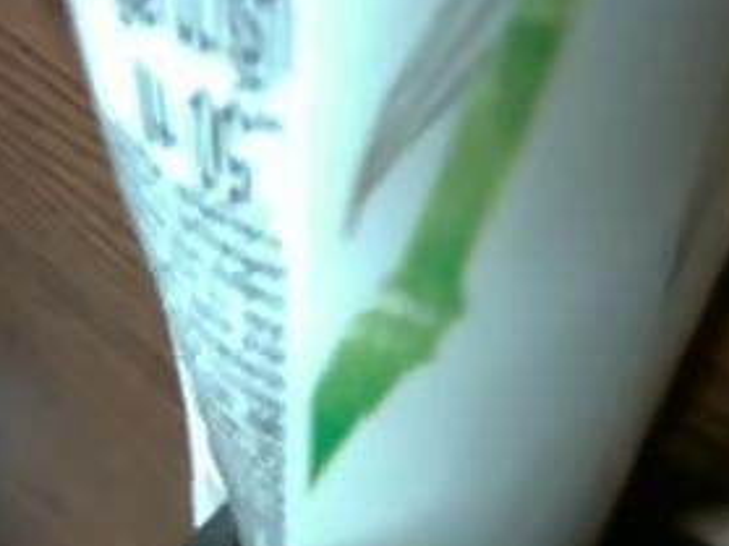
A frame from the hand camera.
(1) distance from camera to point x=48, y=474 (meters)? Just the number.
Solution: 0.253
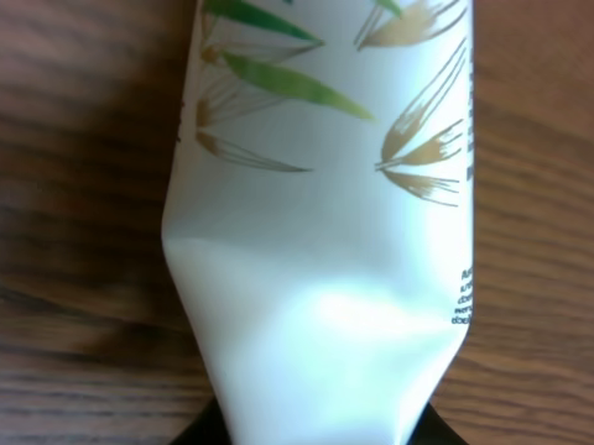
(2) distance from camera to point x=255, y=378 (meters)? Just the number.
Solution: 0.066
